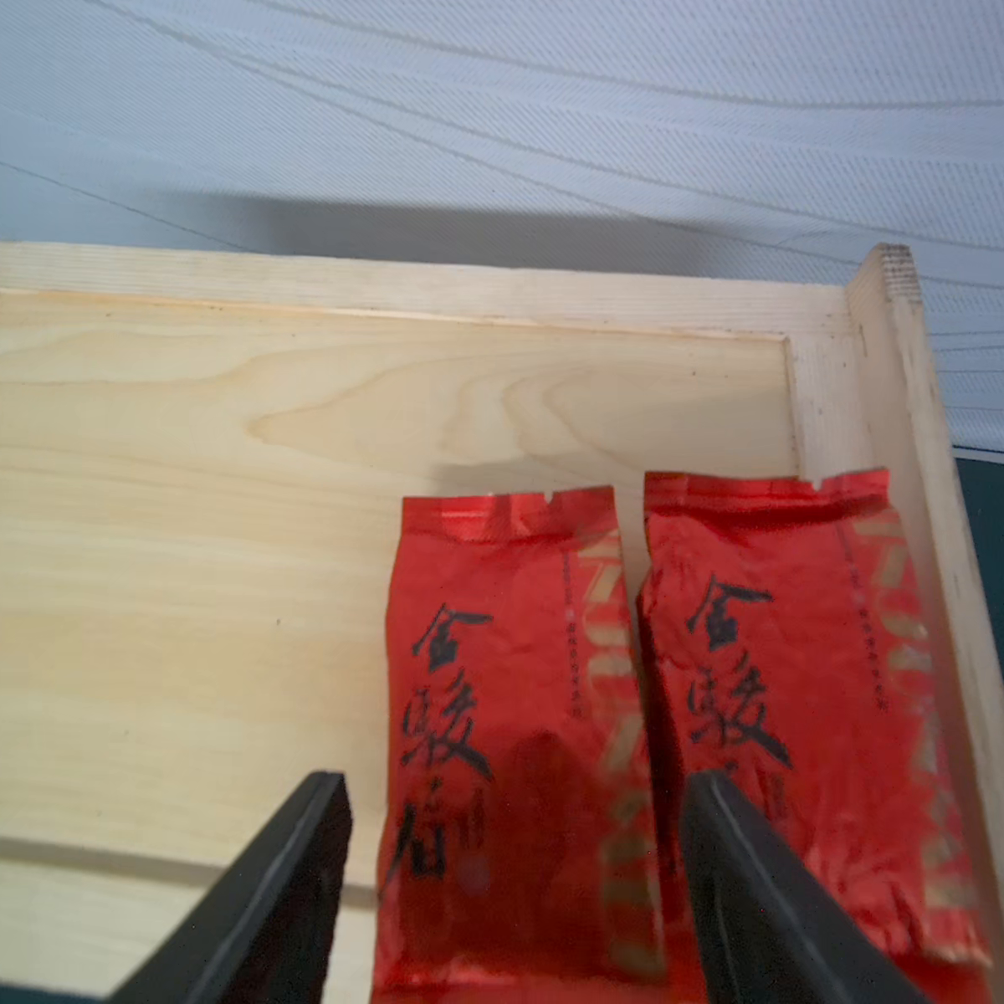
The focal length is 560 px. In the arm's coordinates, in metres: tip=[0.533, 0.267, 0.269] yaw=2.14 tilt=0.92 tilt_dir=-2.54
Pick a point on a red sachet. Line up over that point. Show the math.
Red sachet: pixel (519, 897)
Where the gripper would land: (505, 809)
Error right in the image ≈ 0.002 m
Error up in the image ≈ -0.012 m
Image right, in the arm's axes = (cos(yaw), sin(yaw)) = (cos(2.14), sin(2.14)) = (-0.539, 0.842)
Image up, in the arm's axes = (-sin(yaw), cos(yaw)) = (-0.842, -0.539)
Move = error right × image right + error up × image up = 0.002 × (-0.539, 0.842) + (-0.012) × (-0.842, -0.539) = (0.009, 0.008) m
Goal = tip + move = (0.533, 0.267) + (0.009, 0.008) = (0.542, 0.275) m
Distance to move = √(0.009² + 0.008²) = 0.012 m
Lined up before the move (within 0.02 m)? 0.012 < 0.02, so yes
